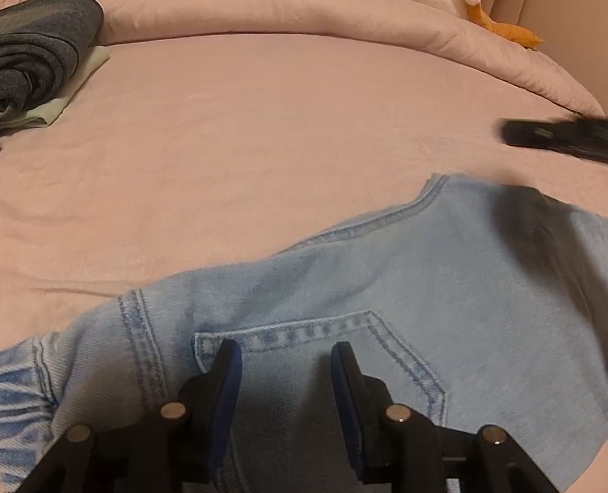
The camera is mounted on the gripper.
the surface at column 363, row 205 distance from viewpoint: 20 cm
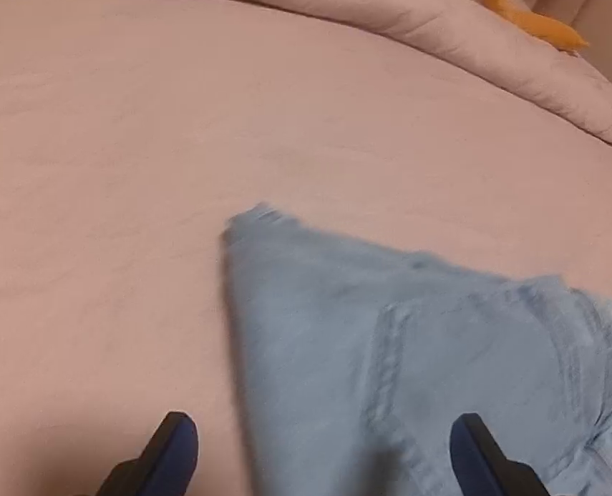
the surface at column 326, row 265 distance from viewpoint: 19 cm
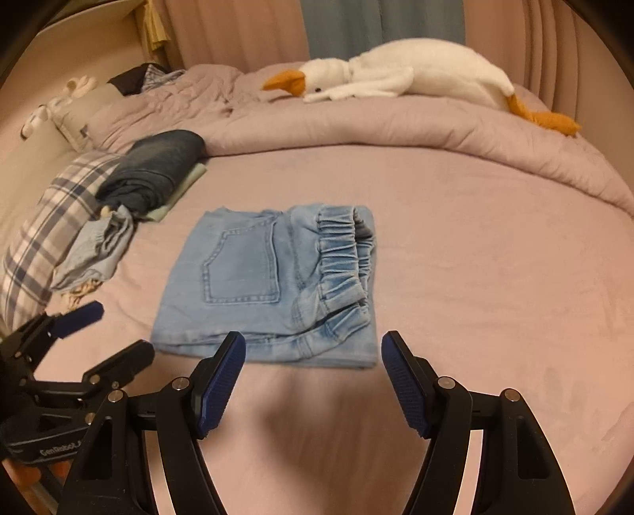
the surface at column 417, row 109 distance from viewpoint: 37 cm
